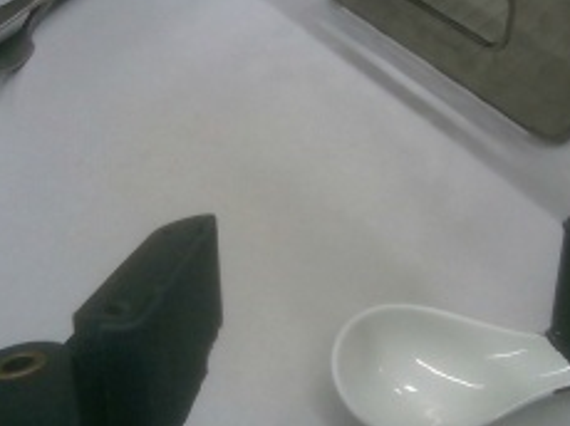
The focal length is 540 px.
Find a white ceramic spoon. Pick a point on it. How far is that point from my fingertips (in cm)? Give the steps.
Where the fingertips would meet: pixel (381, 244), depth ≈ 11.2 cm
White ceramic spoon: pixel (434, 370), depth ≈ 17.8 cm
Ahead = object depth - fingertip depth = 17.8 - 11.2 = 6.6 cm
Right of the fingertips ≈ 2.3 cm
Down from the fingertips ≈ 4.5 cm
Total distance = sqrt(ahead^2 + right^2 + down^2) = sqrt(6.6^2 + 2.3^2 + 4.5^2) = 8.3 cm
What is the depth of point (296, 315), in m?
0.19
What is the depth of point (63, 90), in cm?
26.7
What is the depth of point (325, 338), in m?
0.19
